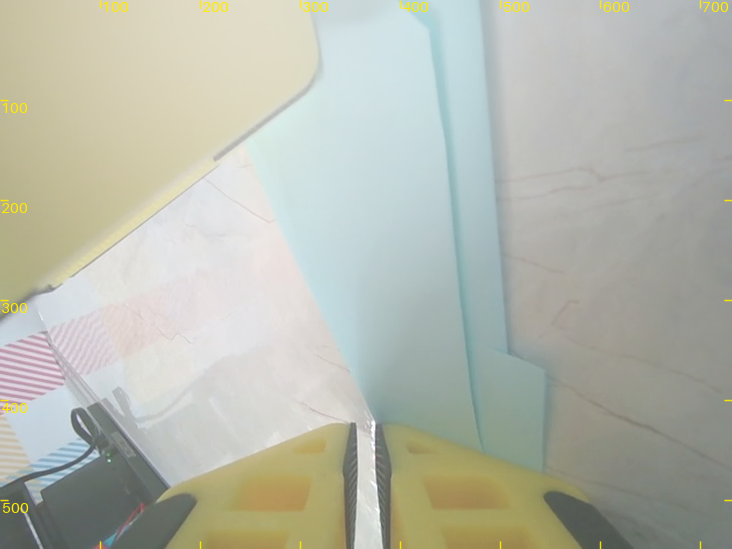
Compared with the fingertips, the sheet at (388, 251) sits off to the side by 0.3 cm to the right.
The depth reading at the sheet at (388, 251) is 7.2 cm.
